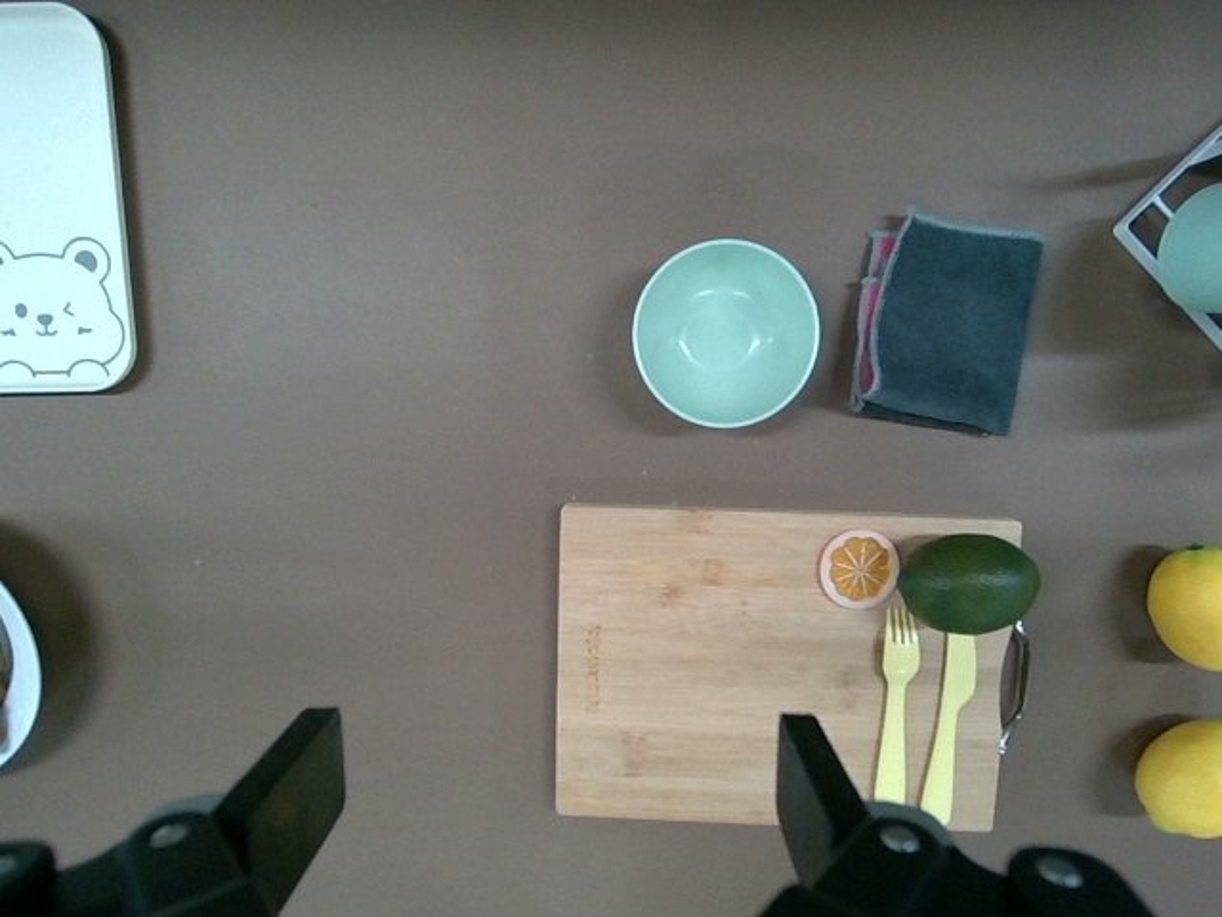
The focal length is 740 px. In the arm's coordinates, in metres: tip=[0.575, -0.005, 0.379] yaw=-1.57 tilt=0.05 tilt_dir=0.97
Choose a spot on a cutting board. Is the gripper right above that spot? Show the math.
Cutting board: at (701, 631)
Going straight down, the gripper lands at: (619, 499)
Gap right in the picture ≈ 0.060 m
Gap up in the picture ≈ -0.096 m
Picture right, in the arm's axes = (cos(yaw), sin(yaw)) = (cos(-1.57), sin(-1.57)) = (0.001, -1.000)
Picture up, in the arm's axes = (-sin(yaw), cos(yaw)) = (1.000, 0.001)
Move = gap right · picture right + gap up · picture up = 0.060 · (0.001, -1.000) + (-0.096) · (1.000, 0.001) = (-0.096, -0.060) m
Target = tip + move = (0.575, -0.005) + (-0.096, -0.060) = (0.479, -0.065) m
Length of the move = √((-0.096)² + (-0.060)²) = 0.113 m
Lined up (within 0.02 m)? 0.113 ≥ 0.02, so no
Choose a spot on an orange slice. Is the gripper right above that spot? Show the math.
Orange slice: at (860, 562)
Going straight down, the gripper lands at: (619, 499)
Gap right in the picture ≈ 0.171 m
Gap up in the picture ≈ -0.044 m
Picture right, in the arm's axes = (cos(yaw), sin(yaw)) = (cos(-1.57), sin(-1.57)) = (0.001, -1.000)
Picture up, in the arm's axes = (-sin(yaw), cos(yaw)) = (1.000, 0.001)
Move = gap right · picture right + gap up · picture up = 0.171 · (0.001, -1.000) + (-0.044) · (1.000, 0.001) = (-0.044, -0.171) m
Target = tip + move = (0.575, -0.005) + (-0.044, -0.171) = (0.531, -0.176) m
Length of the move = √((-0.044)² + (-0.171)²) = 0.177 m
Lined up (within 0.02 m)? 0.177 ≥ 0.02, so no
